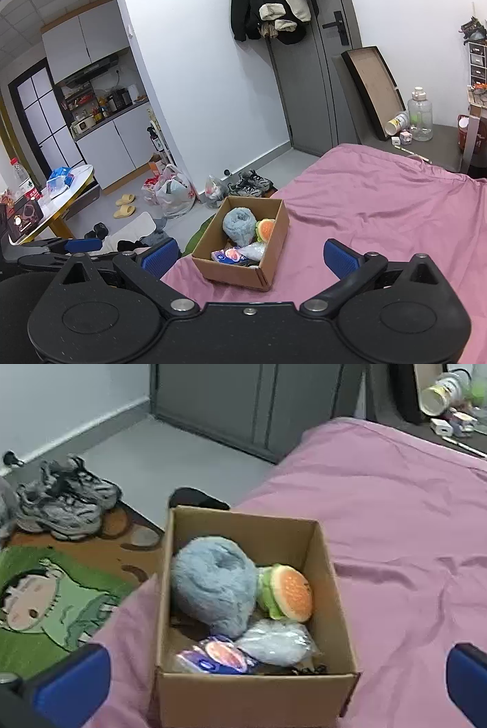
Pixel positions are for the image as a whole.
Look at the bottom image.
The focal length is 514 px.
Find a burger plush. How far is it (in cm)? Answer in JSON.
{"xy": [287, 594], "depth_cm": 49.6}
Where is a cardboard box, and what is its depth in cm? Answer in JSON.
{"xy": [253, 704], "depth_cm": 38.9}
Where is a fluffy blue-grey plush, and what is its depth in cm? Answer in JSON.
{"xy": [211, 584], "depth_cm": 46.5}
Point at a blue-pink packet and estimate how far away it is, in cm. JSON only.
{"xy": [215, 657], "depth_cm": 43.8}
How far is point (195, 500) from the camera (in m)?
1.388
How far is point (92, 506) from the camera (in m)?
1.297
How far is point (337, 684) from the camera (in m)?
0.383
